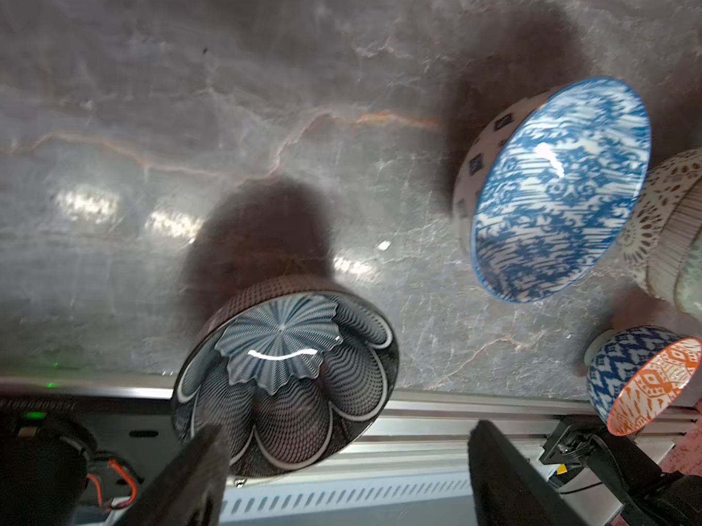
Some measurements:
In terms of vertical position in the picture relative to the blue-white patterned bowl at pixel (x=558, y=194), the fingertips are further down.
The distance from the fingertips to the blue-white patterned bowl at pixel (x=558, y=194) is 0.21 metres.
